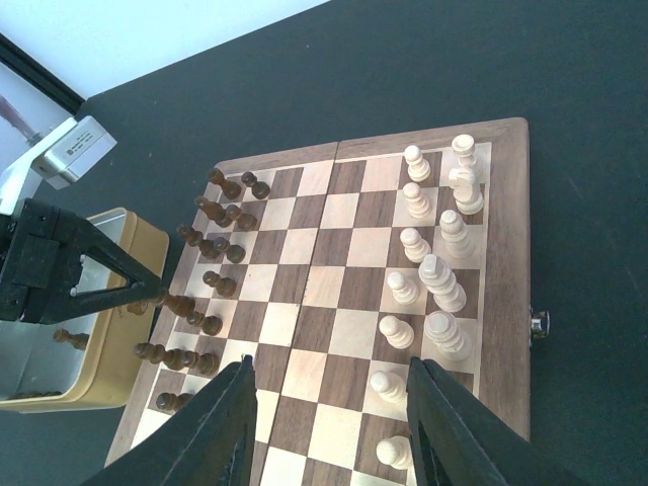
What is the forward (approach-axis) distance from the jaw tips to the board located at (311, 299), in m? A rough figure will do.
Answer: 0.16 m
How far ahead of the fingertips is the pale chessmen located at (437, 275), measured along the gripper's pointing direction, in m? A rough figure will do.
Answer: 0.10 m
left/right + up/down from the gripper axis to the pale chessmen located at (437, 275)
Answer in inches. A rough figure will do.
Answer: 2 in right, then 1 in down
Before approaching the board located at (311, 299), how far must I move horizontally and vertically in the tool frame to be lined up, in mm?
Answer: 12 mm left, then 85 mm down
